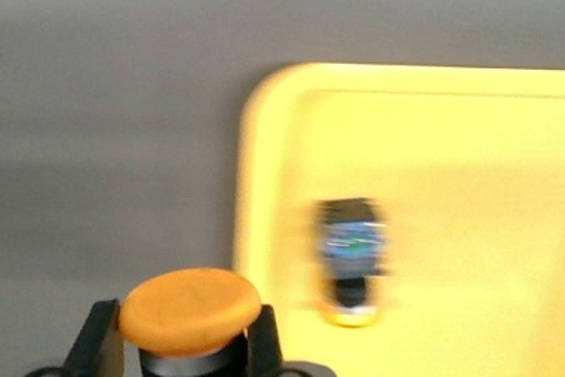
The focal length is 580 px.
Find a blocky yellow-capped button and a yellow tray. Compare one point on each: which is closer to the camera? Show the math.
Blocky yellow-capped button: at (183, 313), depth ≈ 14.0 cm
Yellow tray: at (522, 184), depth ≈ 35.8 cm
Comparison: 14.0 < 35.8
Closer to the camera: blocky yellow-capped button
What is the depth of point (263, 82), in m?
0.334
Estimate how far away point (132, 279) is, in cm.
38.5
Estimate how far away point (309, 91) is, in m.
0.303
